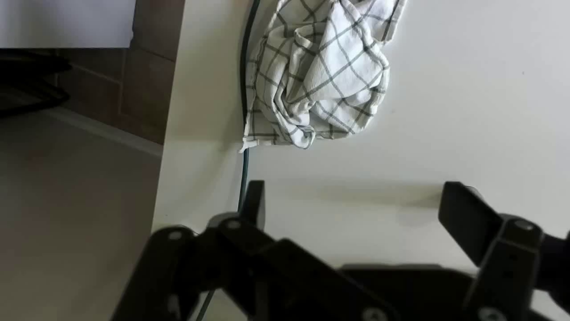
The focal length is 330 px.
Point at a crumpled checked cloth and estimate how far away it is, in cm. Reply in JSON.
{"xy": [324, 75], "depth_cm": 41.3}
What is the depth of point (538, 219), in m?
0.481
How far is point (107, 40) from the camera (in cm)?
115.4
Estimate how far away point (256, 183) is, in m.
0.153
